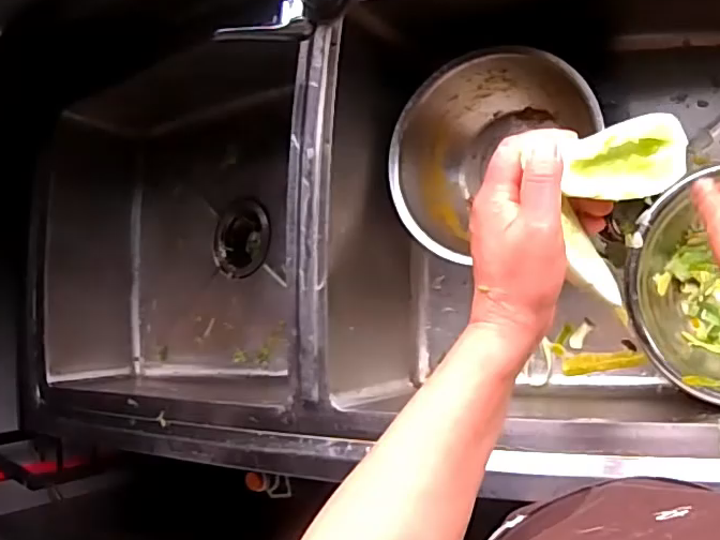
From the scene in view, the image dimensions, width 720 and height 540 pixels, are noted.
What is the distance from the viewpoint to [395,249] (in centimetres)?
76.7

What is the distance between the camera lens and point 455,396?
35.1cm

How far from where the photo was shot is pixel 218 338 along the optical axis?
3.297ft

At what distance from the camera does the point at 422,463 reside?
13.34 inches

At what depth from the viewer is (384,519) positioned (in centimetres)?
33.1

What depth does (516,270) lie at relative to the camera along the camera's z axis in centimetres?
35.4

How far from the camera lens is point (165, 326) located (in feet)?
3.560

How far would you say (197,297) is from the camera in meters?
1.032
